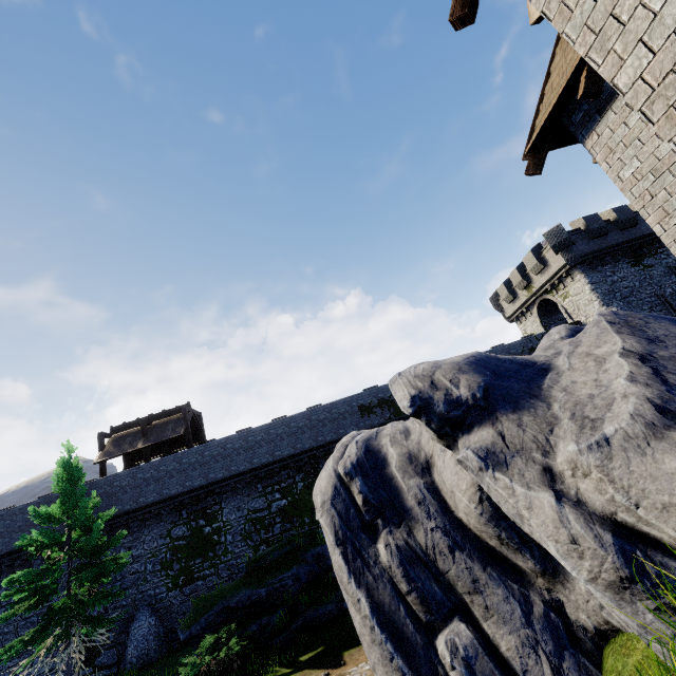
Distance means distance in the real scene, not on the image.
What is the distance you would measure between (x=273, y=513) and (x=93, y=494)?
10.1m

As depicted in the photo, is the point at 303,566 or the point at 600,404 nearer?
the point at 600,404

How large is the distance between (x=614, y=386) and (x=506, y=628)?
7.53ft

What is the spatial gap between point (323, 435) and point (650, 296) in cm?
2497

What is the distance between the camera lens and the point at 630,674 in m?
2.29

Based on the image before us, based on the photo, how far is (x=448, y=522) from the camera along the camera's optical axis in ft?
12.0

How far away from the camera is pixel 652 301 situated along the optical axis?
2370 centimetres

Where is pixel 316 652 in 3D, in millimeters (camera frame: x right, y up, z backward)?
(-801, -11628, -12508)

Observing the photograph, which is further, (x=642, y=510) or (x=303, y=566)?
(x=303, y=566)

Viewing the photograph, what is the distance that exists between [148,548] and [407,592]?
24135 mm

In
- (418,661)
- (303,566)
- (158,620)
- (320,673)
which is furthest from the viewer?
(158,620)

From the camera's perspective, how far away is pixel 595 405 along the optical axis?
8.74 ft

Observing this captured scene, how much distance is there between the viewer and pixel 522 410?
3107mm

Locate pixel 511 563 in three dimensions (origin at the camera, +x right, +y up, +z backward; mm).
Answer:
(1670, -2167, -3248)

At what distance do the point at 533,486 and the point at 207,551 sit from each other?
2419 cm

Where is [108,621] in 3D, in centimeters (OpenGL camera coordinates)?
(-1016, -1255, -1495)

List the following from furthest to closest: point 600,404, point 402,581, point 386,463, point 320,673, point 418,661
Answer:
point 320,673 > point 386,463 > point 402,581 > point 418,661 > point 600,404

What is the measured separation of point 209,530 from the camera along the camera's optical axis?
21.5m

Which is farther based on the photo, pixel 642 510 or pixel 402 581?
pixel 402 581

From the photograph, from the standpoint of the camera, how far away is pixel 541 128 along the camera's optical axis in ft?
21.4

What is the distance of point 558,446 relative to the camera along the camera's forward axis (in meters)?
2.65

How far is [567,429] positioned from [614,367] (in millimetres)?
817

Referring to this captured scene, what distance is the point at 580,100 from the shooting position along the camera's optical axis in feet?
20.4
